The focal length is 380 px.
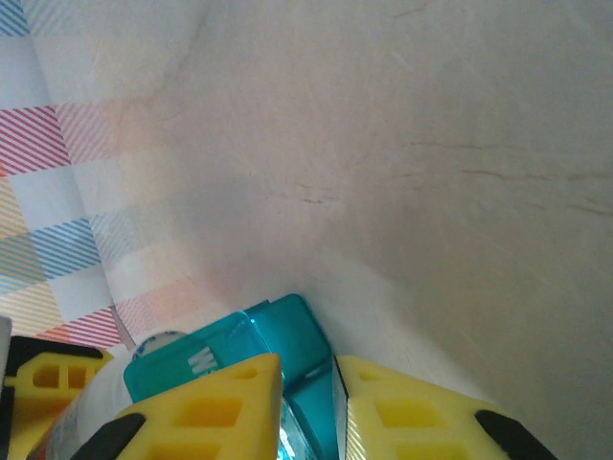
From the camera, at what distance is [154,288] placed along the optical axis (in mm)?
325

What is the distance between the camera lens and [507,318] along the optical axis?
75 mm

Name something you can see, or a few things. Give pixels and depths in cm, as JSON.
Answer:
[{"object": "containers", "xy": [306, 335], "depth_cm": 12.4}]

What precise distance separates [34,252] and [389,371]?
0.660 meters

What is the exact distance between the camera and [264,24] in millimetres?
107

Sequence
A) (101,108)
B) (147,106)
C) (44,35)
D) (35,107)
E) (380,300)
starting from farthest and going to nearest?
(35,107), (44,35), (101,108), (147,106), (380,300)

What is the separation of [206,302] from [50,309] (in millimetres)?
539

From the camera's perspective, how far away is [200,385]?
0.239ft

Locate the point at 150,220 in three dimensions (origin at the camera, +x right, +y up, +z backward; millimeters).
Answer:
(-108, 7, -269)

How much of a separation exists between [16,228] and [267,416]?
2.100 feet

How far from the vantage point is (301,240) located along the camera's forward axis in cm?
12.5

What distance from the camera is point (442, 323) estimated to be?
0.291ft

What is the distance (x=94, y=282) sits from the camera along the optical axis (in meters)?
0.649

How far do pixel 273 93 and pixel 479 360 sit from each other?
0.296 feet

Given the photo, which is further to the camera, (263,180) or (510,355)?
(263,180)

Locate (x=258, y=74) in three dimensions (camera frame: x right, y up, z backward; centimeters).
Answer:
(-1.4, 4.9, -11.6)

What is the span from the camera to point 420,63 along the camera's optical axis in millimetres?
73

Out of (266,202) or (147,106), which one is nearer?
(266,202)
